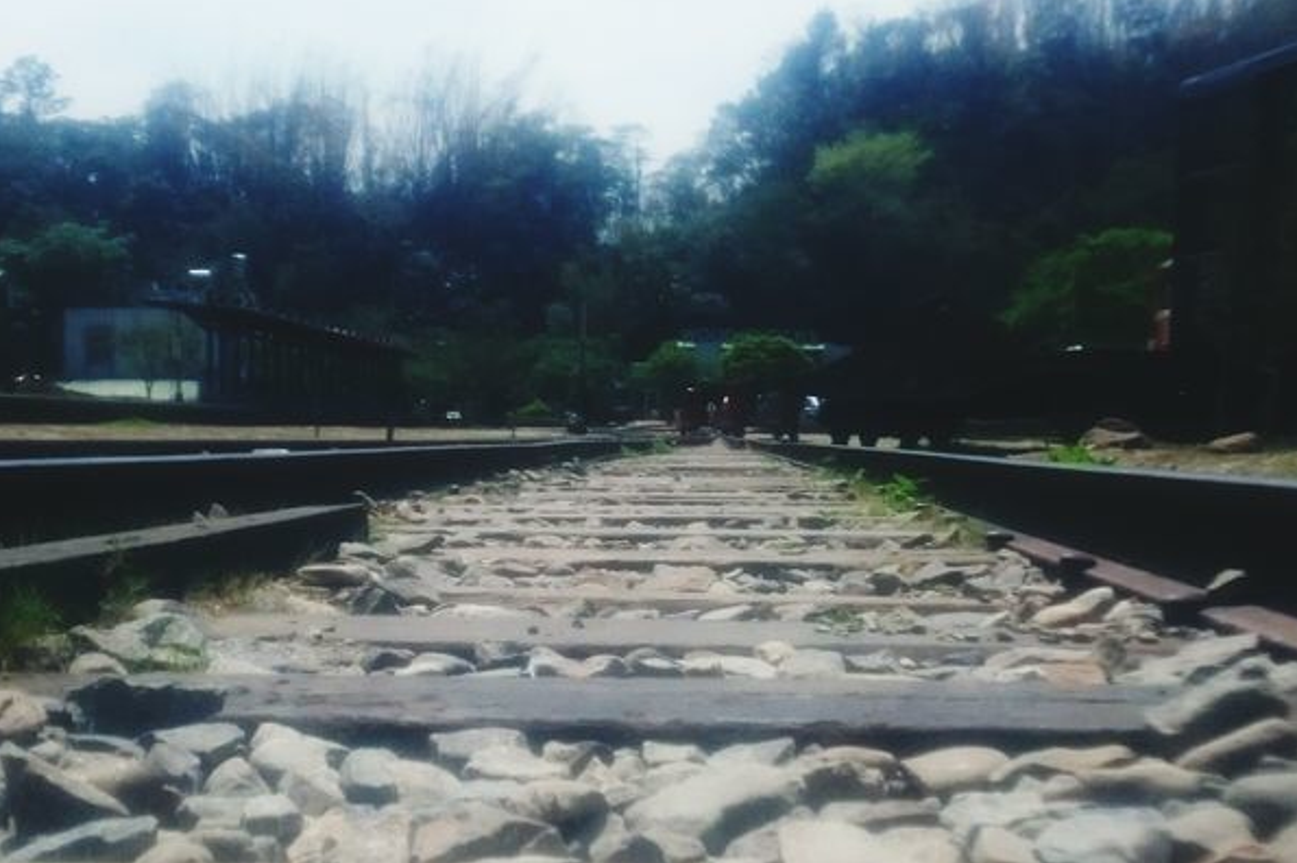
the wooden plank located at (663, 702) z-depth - 2.089m
